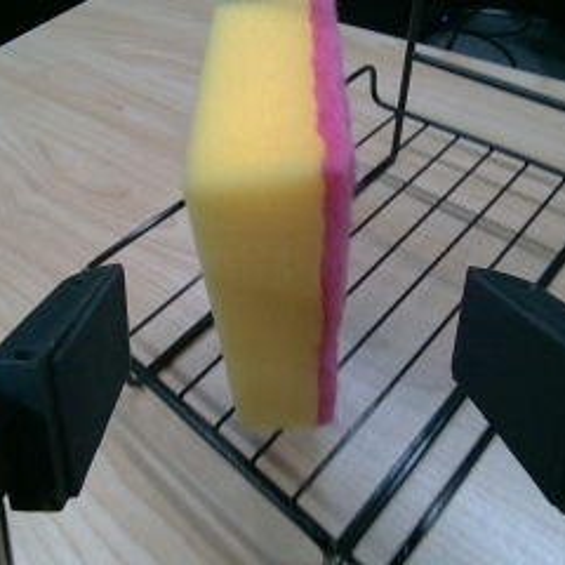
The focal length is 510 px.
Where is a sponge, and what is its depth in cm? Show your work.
Pixel: (260, 213)
Opposite edges: (189, 215), (349, 215)
Size in the image = 349 − 189 = 160 px
Real size ≈ 2.8 cm
Depth = focal length × real size / size in the image = 510 × 2.8 / 160 = 8.9 cm
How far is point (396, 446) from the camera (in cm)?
19.7
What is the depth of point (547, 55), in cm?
150.9
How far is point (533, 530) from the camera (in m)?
0.17
